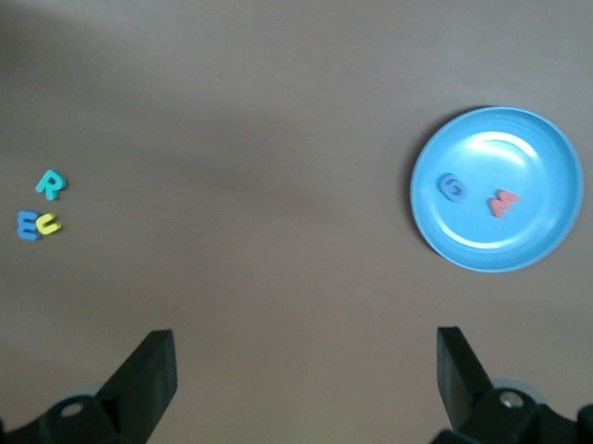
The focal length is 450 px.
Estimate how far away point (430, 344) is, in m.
0.576
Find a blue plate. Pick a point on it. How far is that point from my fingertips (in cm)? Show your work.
Where the fingertips would meet: at (307, 334), depth ≈ 16.4 cm
Blue plate: at (496, 182), depth ≈ 53.1 cm
Ahead = object depth - fingertip depth = 53.1 - 16.4 = 36.7 cm
Right of the fingertips ≈ 20.2 cm
Down from the fingertips ≈ -4.8 cm
Distance = √(ahead² + right² + down²) = √(36.7² + 20.2² + (-4.8)²) = 42.2 cm
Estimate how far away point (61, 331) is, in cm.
59.1
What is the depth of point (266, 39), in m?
0.521
